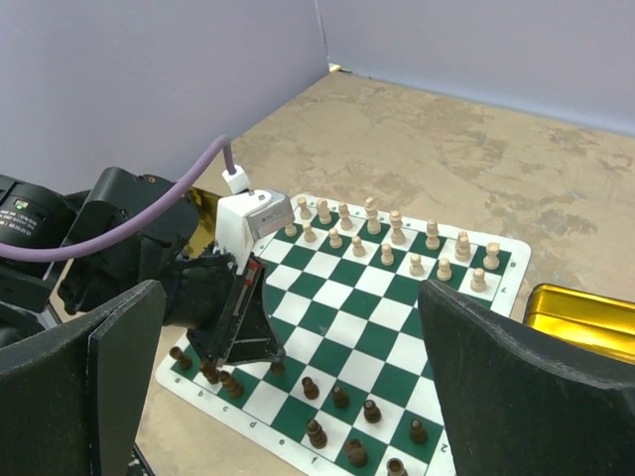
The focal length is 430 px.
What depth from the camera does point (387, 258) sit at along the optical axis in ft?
1.745

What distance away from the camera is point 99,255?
11.35 inches

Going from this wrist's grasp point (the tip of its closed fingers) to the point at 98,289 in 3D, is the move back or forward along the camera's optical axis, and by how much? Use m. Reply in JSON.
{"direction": "forward", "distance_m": 0.150}

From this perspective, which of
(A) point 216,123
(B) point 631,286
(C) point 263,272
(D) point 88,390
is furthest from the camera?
(A) point 216,123

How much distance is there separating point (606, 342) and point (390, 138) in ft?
1.416

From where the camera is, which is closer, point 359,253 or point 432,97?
point 359,253

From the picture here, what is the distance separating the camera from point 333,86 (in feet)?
2.913

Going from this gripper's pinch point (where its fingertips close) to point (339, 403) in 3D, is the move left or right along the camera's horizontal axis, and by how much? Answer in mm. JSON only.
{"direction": "right", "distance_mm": 31}

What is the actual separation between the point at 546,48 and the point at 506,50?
59mm

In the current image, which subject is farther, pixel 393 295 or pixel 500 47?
pixel 500 47

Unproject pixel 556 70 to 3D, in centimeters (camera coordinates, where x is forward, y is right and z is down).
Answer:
(64.5, 34.7, -24.3)

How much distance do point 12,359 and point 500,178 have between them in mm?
613

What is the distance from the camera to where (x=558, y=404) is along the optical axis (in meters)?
0.073

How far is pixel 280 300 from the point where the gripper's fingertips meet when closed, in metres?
0.389

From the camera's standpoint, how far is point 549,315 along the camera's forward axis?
0.428 meters

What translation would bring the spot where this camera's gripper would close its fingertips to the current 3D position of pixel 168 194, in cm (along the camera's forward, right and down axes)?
(10.9, -8.2, -4.4)

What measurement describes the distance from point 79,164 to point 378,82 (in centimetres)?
56.8

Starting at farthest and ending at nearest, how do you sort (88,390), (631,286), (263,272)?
(631,286)
(263,272)
(88,390)

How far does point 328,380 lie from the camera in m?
0.445

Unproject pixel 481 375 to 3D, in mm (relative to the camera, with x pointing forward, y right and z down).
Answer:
(101, 38, 32)

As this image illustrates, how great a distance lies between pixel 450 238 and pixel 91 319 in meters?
0.492

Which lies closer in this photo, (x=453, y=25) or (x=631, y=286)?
(x=631, y=286)

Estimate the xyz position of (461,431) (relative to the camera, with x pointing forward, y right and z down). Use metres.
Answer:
(0.113, 0.038, 0.051)

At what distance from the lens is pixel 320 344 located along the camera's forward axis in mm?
476

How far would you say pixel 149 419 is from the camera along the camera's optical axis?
0.458 meters

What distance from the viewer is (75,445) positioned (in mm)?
87

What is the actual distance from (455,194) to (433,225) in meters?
0.099
